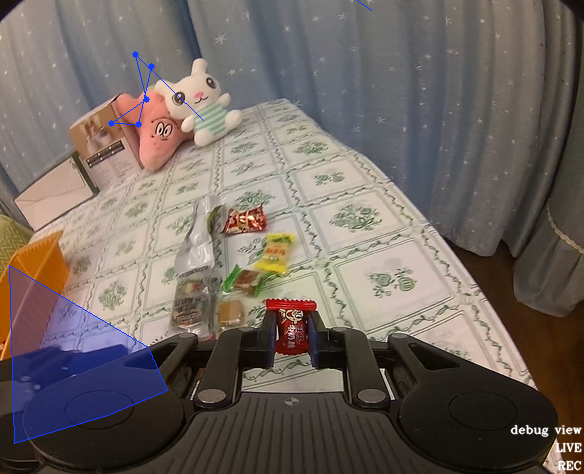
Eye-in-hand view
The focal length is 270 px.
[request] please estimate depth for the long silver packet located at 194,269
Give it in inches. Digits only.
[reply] 10.1
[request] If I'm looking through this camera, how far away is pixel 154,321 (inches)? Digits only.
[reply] 9.6
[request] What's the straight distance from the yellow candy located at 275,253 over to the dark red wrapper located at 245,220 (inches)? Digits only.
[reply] 2.7
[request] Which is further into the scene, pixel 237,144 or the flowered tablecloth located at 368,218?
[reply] pixel 237,144
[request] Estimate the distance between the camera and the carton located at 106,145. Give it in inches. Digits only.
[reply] 18.5
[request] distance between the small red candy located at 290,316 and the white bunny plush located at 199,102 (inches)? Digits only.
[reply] 19.4
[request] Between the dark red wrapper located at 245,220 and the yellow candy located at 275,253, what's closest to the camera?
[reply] yellow candy
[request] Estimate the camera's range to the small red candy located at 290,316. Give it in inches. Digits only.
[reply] 5.3
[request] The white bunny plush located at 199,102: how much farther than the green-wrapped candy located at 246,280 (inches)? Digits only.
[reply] 8.6
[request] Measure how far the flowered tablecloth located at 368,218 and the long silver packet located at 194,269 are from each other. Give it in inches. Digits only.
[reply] 7.2
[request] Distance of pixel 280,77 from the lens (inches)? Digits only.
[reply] 25.3
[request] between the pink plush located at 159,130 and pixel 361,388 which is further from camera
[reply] pink plush located at 159,130
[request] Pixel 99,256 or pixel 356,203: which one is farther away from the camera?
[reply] pixel 99,256
